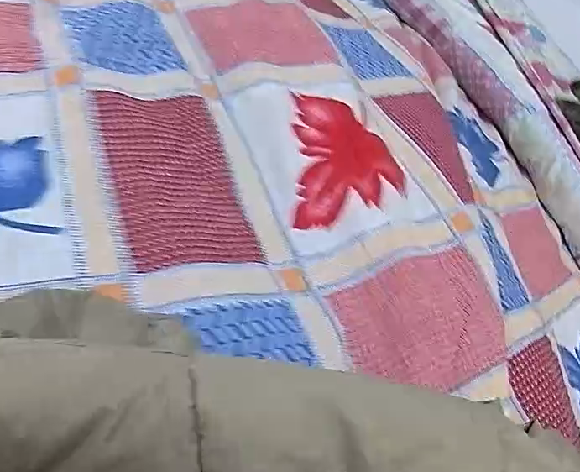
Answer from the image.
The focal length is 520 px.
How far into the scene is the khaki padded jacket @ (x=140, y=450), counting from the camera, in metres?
0.107 metres

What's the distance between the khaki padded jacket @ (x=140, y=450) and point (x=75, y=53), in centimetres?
34.2 centimetres

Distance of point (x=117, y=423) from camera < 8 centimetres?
nope

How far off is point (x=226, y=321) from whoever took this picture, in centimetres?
27.9 centimetres

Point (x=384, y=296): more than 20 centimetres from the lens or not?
yep

